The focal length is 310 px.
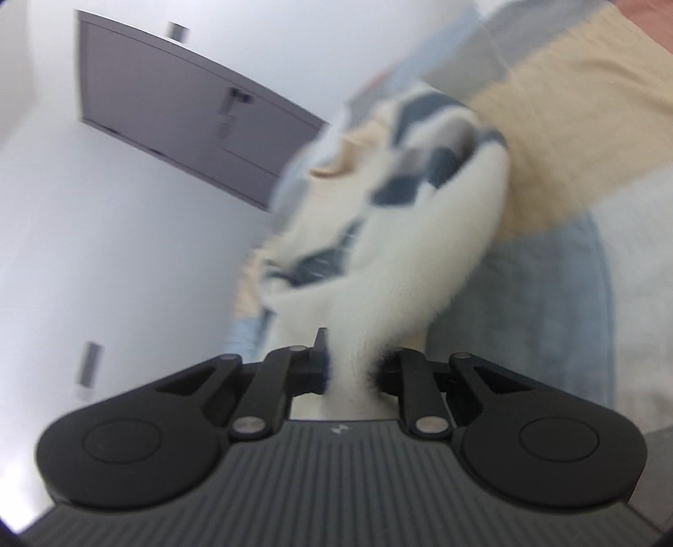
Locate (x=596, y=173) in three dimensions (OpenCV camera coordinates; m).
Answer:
(0.195, -0.066, 0.172)

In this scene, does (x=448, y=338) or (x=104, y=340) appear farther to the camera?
(x=104, y=340)

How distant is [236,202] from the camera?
198.8cm

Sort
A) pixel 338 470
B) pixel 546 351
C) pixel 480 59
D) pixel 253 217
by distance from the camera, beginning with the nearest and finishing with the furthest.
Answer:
pixel 338 470 → pixel 546 351 → pixel 480 59 → pixel 253 217

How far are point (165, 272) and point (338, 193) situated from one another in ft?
4.863

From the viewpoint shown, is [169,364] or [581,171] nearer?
[581,171]

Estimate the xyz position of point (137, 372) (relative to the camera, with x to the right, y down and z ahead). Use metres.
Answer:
(-1.120, 0.615, 1.360)

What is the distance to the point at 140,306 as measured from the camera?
1.469m

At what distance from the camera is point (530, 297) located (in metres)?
0.196

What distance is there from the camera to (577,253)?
17.5 centimetres

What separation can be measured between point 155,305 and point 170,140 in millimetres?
977

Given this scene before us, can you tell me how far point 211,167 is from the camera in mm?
1766

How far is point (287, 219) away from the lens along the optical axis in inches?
31.50

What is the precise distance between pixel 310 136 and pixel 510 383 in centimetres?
152.9

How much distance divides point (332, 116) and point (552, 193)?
127.8cm

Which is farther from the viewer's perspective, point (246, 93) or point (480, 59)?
point (246, 93)

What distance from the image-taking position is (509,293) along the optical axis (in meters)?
0.212

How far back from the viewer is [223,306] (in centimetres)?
175.7

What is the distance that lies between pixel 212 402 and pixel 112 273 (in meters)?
1.847

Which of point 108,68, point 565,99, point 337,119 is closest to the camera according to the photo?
point 565,99

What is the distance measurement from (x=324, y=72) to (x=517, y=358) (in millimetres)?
1251

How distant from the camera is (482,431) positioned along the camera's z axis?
5.1cm

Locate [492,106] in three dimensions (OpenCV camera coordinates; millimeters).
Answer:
(180, -184, 307)
